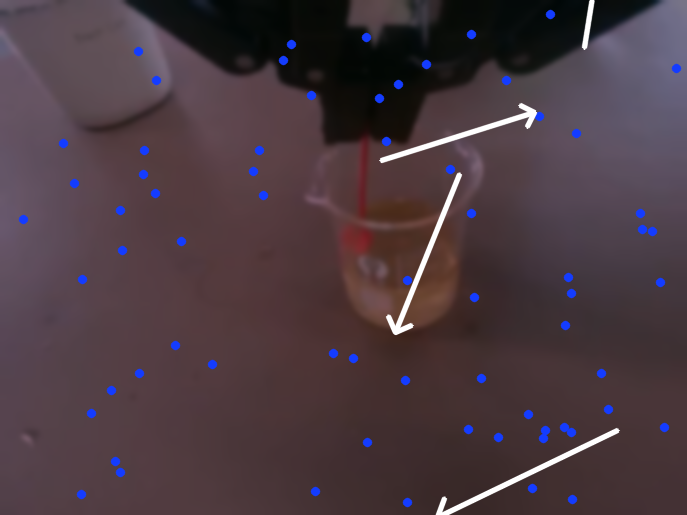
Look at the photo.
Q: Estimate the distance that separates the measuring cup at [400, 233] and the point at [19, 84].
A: ~62.6 cm
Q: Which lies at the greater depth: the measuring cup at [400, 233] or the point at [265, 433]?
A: the point at [265, 433]
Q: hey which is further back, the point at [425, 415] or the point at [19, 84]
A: the point at [19, 84]
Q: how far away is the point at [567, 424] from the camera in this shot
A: ~20.4 cm
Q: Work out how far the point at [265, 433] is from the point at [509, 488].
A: ~12.1 cm
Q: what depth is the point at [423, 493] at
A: ~19.2 cm
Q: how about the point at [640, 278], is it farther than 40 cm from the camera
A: no
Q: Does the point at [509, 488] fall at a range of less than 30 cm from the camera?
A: yes
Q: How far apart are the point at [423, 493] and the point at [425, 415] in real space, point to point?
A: ~3.6 cm
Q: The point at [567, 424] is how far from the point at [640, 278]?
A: ~11.1 cm
